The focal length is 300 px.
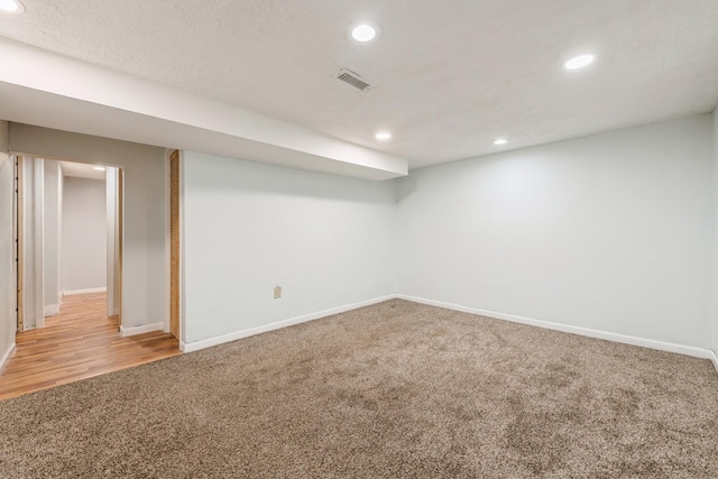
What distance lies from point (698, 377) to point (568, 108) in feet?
8.53

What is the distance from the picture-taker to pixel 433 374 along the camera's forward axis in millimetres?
2703

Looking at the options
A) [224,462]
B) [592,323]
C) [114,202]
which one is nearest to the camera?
[224,462]

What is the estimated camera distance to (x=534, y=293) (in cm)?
409

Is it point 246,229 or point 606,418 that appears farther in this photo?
point 246,229

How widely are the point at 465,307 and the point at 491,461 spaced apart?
10.8 ft

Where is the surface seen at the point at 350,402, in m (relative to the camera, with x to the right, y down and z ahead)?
(-0.06, 1.21, 2.24)

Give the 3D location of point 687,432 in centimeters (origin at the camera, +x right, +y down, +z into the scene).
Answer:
(205, 120, 189)

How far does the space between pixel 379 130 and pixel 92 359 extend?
12.6 ft

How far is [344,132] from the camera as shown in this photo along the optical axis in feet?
11.6

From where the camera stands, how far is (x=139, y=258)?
3.92 metres

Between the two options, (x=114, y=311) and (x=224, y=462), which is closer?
(x=224, y=462)

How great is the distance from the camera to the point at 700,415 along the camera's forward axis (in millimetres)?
2059

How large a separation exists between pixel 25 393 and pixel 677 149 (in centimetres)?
631

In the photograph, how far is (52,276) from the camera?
482 centimetres

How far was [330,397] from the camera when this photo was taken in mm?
2305

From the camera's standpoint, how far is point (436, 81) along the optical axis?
7.68ft

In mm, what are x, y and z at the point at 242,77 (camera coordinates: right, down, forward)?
(-872, -1214, 2273)

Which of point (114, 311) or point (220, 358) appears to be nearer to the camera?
point (220, 358)

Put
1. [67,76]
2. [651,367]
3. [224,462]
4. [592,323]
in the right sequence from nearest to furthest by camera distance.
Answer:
[224,462], [67,76], [651,367], [592,323]

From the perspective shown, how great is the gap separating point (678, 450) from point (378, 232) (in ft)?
13.8

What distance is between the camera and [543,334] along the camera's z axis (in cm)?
371

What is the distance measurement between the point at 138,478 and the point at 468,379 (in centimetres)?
231
